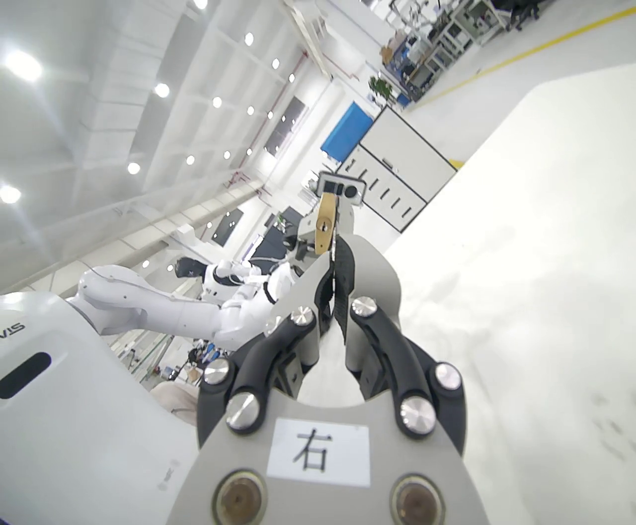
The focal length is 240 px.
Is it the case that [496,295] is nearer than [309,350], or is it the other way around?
[309,350]

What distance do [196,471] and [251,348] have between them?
34 mm

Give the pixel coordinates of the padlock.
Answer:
(324, 224)

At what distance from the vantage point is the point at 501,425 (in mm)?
190

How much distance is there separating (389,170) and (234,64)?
3857 millimetres

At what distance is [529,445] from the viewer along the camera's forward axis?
16.3cm

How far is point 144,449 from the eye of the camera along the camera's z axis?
0.292 metres

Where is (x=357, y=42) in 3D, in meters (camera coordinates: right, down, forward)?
(0.725, -4.069, 4.564)

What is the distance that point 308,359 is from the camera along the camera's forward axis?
86mm

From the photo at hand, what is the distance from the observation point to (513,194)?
0.344 metres

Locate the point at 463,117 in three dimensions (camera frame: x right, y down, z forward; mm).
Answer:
(1774, -1620, 2881)

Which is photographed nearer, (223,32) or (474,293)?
(474,293)

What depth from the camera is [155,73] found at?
9.670 ft

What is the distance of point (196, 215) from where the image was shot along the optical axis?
17.477ft

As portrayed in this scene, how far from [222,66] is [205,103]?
2.153 ft

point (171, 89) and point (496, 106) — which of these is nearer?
point (496, 106)

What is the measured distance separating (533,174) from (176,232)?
5.384 metres

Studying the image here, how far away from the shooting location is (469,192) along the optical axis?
448 millimetres
